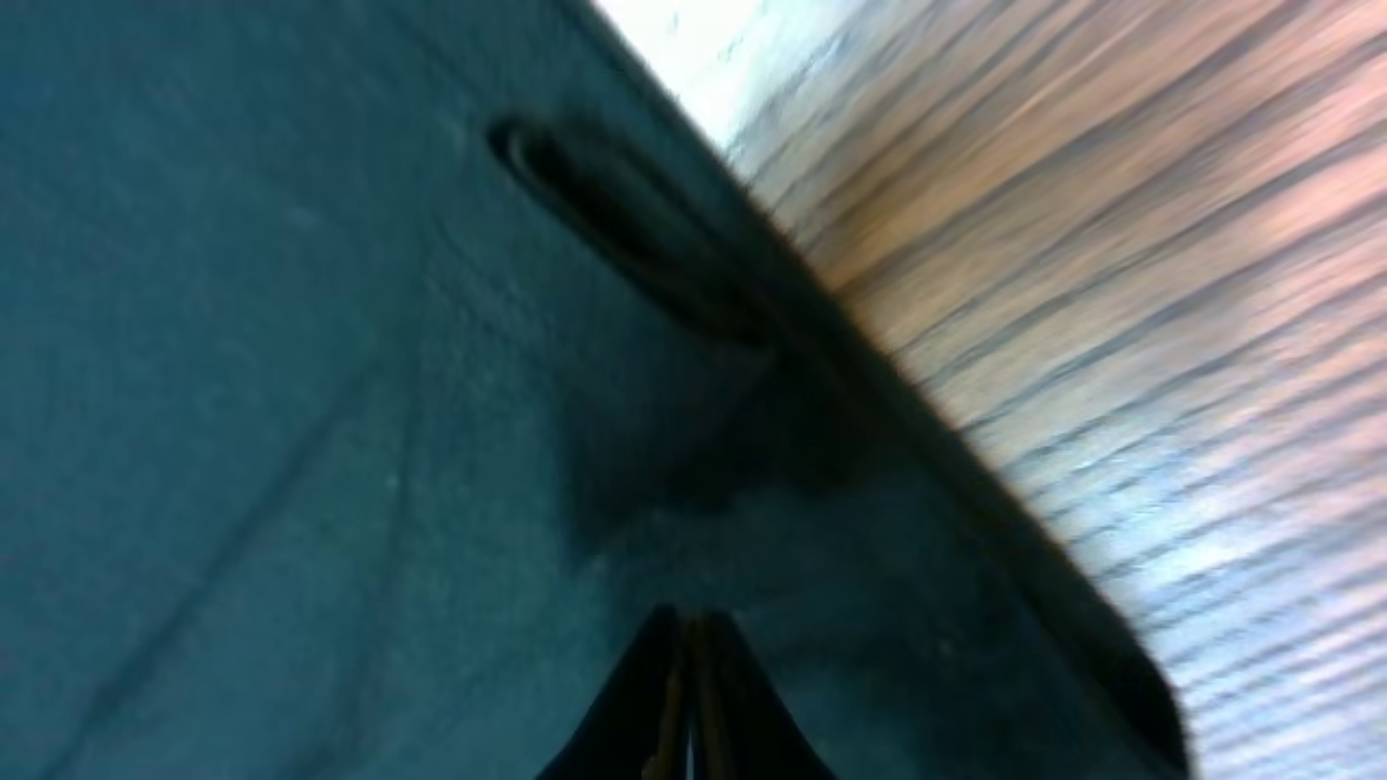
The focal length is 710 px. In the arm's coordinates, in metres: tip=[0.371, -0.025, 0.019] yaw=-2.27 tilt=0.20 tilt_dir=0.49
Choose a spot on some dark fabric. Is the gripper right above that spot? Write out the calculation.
Dark fabric: at (382, 451)
Spot straight below the gripper: (716, 537)
Offset right in the image ≈ -0.062 m
Offset up in the image ≈ 0.010 m
Image right, in the arm's axes = (cos(yaw), sin(yaw)) = (cos(-2.27), sin(-2.27)) = (-0.644, -0.765)
Image up, in the arm's axes = (-sin(yaw), cos(yaw)) = (0.765, -0.644)
Move = offset right · image right + offset up · image up = -0.062 · (-0.644, -0.765) + 0.010 · (0.765, -0.644) = (0.048, 0.041) m
Target = tip + move = (0.371, -0.025) + (0.048, 0.041) = (0.419, 0.016) m
Distance to move = √(0.048² + 0.041²) = 0.063 m
Lined up (within 0.02 m)? 0.063 ≥ 0.02, so no
